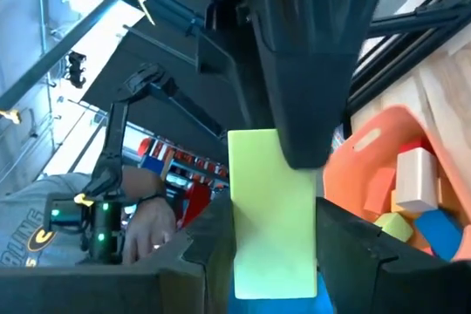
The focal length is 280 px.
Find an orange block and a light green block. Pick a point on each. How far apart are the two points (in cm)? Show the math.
Orange block: at (383, 181), depth: about 36.5 cm
Light green block: at (272, 188), depth: about 9.6 cm
Gap across the image: about 17.0 cm
Depth gap = 36.5 - 9.6 = 26.9 cm
Distance = sqrt(gap across the image^2 + depth gap^2) = sqrt(17.0^2 + 26.9^2) = 31.8 cm
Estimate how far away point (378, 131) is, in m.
0.373
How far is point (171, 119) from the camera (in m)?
2.086
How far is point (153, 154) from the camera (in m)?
2.992
